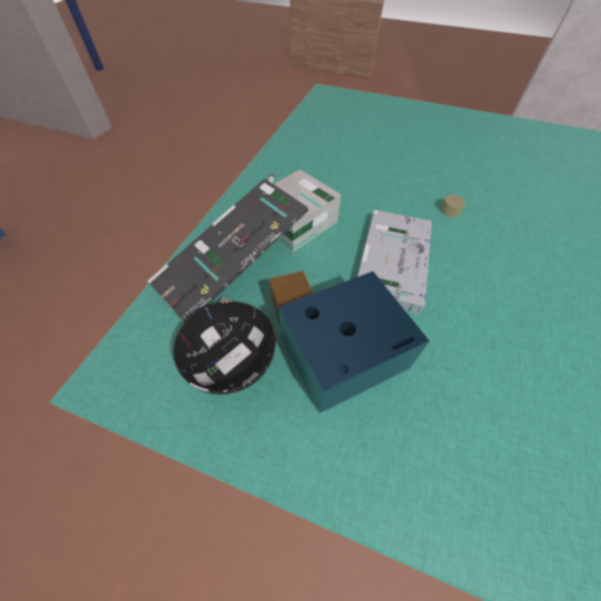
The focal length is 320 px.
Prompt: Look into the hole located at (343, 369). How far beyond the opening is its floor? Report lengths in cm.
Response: 0.5 centimetres

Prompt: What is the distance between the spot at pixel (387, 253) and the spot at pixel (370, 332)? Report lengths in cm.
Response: 18.2 centimetres

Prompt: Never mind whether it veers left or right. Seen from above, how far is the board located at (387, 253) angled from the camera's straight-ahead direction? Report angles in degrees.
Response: 16°

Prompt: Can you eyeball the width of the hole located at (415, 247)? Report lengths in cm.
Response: 2.6 centimetres

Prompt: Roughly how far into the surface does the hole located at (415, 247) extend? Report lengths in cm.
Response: 1.0 centimetres

